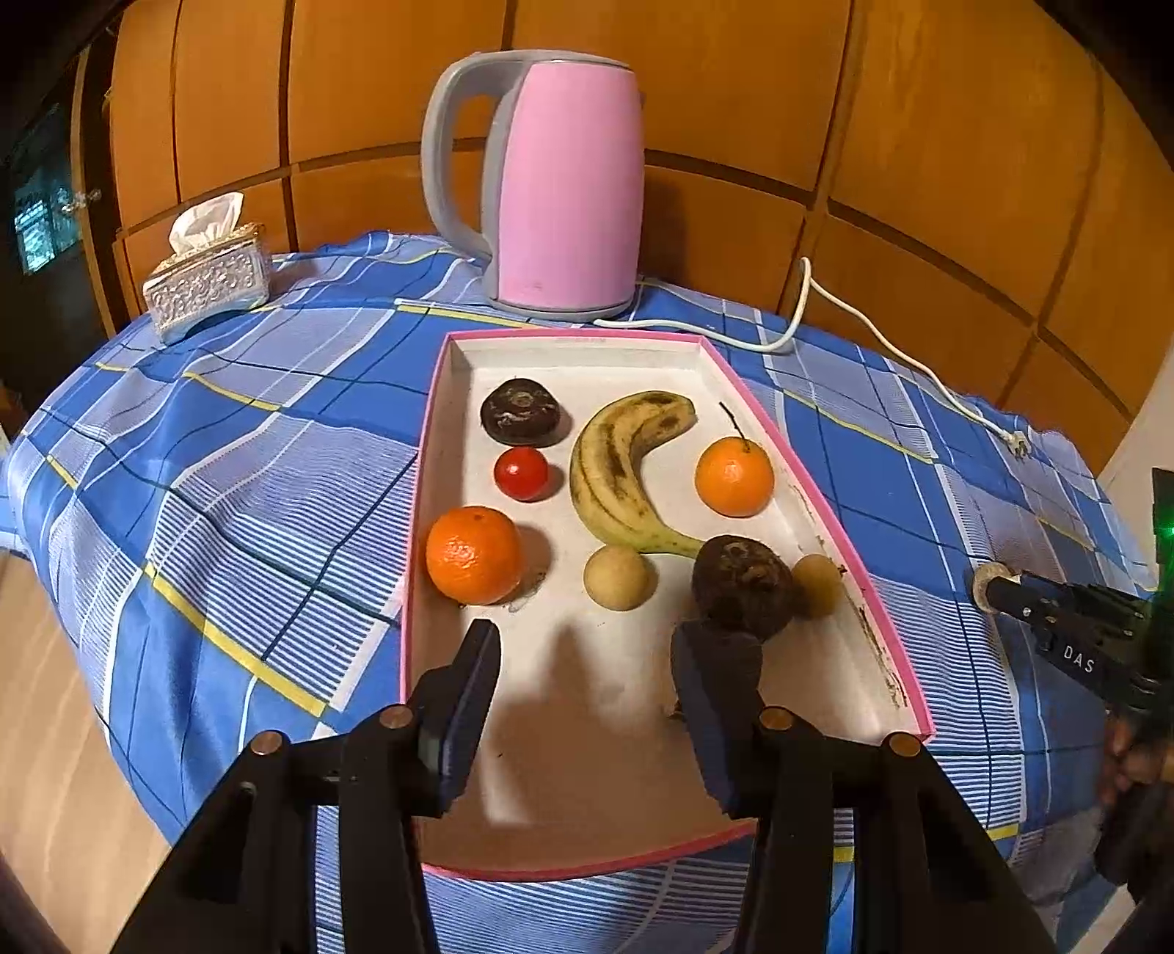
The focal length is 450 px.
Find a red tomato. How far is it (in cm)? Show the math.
Position in the image: (519, 472)
Edges: (494, 473), (548, 473)
Apparent span = 548 - 494 = 54 px
Physical span: about 2.5 cm
Depth = focal length * physical span / apparent span = 450 * 2.5 / 54 = 20.8 cm
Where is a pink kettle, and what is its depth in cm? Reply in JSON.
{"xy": [564, 150], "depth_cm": 25.6}
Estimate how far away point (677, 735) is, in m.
0.148
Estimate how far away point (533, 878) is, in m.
0.090
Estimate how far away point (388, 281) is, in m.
0.428
